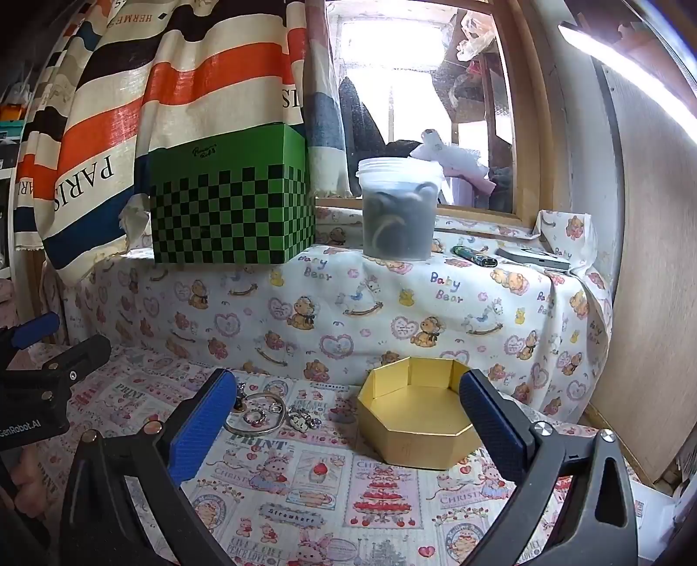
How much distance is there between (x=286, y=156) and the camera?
0.690 ft

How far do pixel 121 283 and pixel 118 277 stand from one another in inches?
0.43

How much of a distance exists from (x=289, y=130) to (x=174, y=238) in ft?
0.538

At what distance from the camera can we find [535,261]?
26.1 centimetres

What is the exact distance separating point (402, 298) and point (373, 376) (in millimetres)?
82

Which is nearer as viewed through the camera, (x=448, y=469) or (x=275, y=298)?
(x=448, y=469)

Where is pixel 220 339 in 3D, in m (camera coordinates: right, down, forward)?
(-0.155, 0.055, 0.294)

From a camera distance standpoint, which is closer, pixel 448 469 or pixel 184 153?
pixel 448 469

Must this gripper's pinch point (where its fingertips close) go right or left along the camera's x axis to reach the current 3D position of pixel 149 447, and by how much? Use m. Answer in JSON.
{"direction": "left", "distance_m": 0.057}

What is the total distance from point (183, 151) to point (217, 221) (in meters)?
0.090

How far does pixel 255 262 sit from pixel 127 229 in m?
0.214

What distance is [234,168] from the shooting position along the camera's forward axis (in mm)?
210

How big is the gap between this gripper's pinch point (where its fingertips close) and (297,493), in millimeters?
114

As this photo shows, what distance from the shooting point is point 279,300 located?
26.8 cm

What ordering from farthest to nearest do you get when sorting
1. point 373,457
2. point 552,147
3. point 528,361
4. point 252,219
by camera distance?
1. point 552,147
2. point 528,361
3. point 252,219
4. point 373,457

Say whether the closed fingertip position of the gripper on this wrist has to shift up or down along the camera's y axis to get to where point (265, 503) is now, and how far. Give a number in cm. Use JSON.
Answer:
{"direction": "down", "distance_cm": 10.9}

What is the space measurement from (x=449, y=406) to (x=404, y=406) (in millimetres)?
46

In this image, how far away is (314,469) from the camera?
0.173 m

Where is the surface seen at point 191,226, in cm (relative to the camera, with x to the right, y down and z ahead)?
(-16.0, -6.9, 23.2)

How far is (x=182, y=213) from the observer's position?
0.228 metres

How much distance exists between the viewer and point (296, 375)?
0.975 ft

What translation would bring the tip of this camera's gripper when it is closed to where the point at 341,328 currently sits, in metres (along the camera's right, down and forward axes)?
(-0.008, 0.000, 0.143)

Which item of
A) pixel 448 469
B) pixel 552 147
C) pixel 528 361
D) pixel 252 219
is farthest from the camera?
pixel 552 147

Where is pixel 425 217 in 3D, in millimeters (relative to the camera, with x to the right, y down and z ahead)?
(77, -76, 252)

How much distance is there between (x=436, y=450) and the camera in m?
0.164

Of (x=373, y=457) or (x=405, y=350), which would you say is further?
(x=405, y=350)

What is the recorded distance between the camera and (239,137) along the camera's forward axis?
20.0 centimetres
